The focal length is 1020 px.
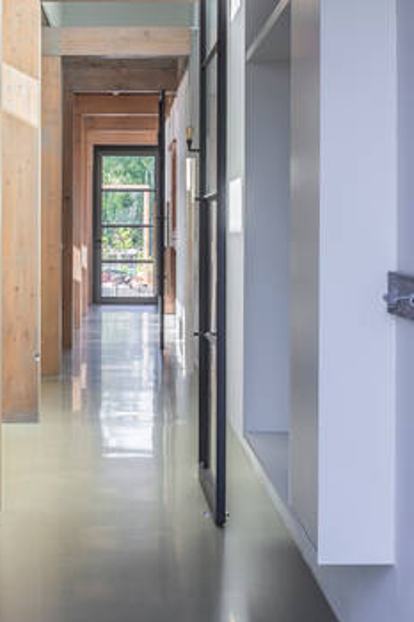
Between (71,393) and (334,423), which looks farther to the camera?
(71,393)

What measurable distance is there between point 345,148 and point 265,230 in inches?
62.8

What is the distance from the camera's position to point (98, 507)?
4.46m

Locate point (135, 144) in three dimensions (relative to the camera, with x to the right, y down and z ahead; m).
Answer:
(-1.20, -2.80, 17.12)

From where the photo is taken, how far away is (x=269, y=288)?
417cm

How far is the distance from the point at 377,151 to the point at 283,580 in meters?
1.74

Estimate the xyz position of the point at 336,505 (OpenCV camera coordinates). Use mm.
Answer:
(306, 461, 2499)

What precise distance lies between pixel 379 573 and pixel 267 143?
201cm

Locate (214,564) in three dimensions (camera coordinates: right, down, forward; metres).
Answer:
(0.02, 0.91, 3.76)

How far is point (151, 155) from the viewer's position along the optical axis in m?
17.3

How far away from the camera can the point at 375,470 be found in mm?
2501

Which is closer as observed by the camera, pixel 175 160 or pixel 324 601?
pixel 324 601

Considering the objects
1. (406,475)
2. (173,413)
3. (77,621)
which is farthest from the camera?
(173,413)

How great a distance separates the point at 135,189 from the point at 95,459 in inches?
483

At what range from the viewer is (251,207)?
408 centimetres

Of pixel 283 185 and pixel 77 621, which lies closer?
pixel 77 621

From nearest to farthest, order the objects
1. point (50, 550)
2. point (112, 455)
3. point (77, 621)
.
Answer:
point (77, 621) → point (50, 550) → point (112, 455)

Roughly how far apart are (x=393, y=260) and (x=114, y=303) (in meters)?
14.4

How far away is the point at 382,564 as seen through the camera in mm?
2543

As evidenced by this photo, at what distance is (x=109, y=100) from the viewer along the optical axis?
13.8m

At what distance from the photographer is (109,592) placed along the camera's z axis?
3419 mm

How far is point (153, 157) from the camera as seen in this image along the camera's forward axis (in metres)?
17.3

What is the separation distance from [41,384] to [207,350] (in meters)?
3.40
